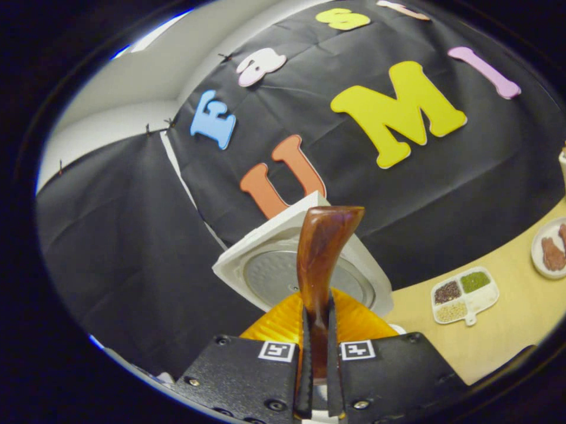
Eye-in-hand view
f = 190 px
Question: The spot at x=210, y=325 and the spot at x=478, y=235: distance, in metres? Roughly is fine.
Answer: 1.20 m

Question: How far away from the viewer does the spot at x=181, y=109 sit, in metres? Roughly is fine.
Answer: 0.85 m

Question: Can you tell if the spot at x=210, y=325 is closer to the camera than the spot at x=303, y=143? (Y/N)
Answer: N

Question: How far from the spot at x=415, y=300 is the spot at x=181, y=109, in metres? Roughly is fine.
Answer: 1.43 m

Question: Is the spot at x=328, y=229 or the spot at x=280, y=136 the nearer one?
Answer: the spot at x=328, y=229

